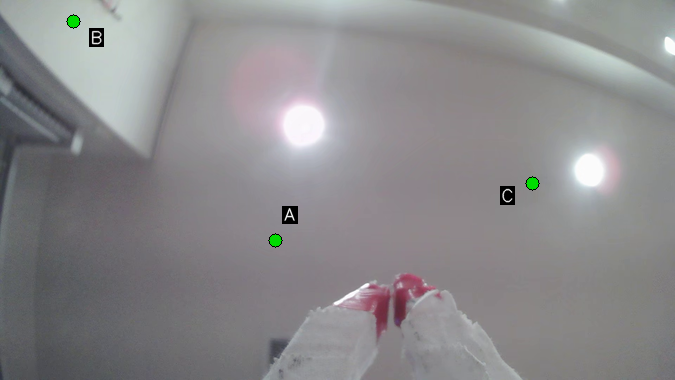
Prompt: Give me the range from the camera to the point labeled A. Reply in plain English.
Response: The point labeled A has a depth from the camera of 112.1cm.

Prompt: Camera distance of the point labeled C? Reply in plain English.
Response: Seen from the camera, the point labeled C lies at a depth of 119.9cm.

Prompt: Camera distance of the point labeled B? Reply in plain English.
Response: The depth of the point labeled B is 56.5cm.

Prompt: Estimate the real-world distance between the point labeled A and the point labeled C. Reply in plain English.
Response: From the point labeled A to the point labeled C it is 75.5cm.

